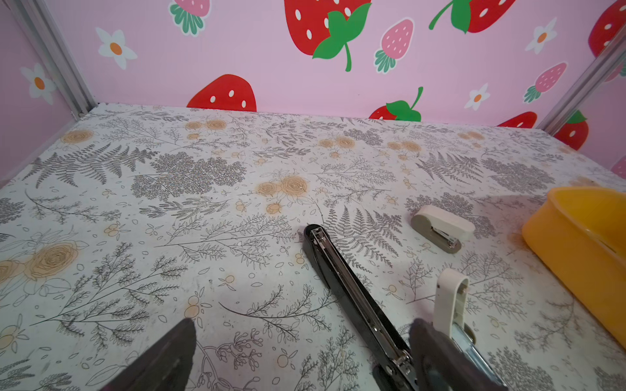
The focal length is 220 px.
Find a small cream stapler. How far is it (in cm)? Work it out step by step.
Position in the image: (442, 227)
Edge pixels: (431, 241), (451, 213)
Size in the image = sqrt((451 - 431)^2 + (241 - 213)^2) = 34 px
True size ≈ 4.2 cm
Depth = focal length * true size / size in the image = 220 * 4.2 / 34 = 27.2 cm
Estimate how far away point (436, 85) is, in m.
0.541
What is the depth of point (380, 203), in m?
0.336
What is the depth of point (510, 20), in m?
0.469
